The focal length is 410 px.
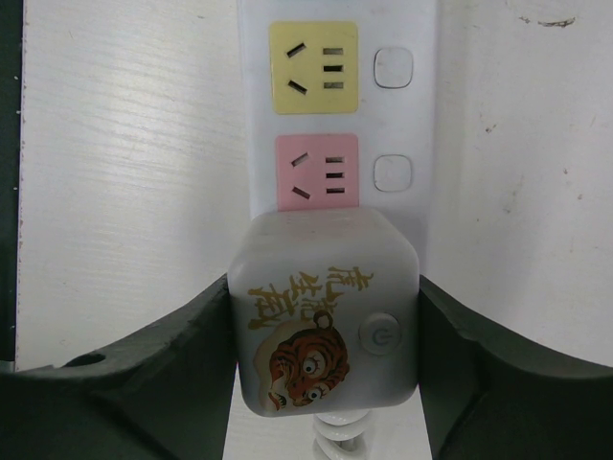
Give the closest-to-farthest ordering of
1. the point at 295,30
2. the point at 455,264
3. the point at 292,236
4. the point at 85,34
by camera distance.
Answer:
the point at 292,236 → the point at 295,30 → the point at 85,34 → the point at 455,264

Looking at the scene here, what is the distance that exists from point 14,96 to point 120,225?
2.80 inches

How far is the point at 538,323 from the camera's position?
22.0 centimetres

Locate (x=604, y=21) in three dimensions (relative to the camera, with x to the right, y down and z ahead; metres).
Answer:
(0.141, -0.099, 0.186)

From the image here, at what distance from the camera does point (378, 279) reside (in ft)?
0.383

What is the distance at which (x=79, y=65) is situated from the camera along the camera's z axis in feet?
0.616

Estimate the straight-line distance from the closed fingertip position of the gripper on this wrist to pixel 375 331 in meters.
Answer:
0.035

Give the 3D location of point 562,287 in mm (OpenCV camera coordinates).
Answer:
(140, 32, 216)

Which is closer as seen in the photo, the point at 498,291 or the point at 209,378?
the point at 209,378

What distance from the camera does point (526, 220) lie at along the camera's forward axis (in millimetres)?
207

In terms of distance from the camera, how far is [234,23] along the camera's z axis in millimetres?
185

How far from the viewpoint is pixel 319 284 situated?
0.382 ft

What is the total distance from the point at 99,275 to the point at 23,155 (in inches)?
2.52

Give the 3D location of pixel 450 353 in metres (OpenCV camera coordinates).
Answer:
(0.034, 0.029, 0.095)

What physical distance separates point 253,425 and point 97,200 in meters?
0.144

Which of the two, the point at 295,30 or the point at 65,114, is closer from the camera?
the point at 295,30

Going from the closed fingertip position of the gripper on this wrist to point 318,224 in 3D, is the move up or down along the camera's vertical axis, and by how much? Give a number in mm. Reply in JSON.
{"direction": "up", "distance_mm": 21}

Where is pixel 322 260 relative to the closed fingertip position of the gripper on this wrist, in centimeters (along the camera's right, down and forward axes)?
(-0.4, -1.1, -3.3)

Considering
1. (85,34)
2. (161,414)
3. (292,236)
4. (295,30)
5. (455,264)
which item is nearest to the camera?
(161,414)

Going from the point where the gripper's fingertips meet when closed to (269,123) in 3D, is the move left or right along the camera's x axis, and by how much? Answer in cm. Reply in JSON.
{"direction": "left", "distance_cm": 2.2}

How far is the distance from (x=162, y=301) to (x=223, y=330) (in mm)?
107

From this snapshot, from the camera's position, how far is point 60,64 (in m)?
0.188

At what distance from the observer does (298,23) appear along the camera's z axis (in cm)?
15.5

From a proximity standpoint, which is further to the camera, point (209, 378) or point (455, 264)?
point (455, 264)

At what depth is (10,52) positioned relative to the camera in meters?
0.187

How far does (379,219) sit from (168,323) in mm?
77

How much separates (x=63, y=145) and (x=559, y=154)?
9.37 inches
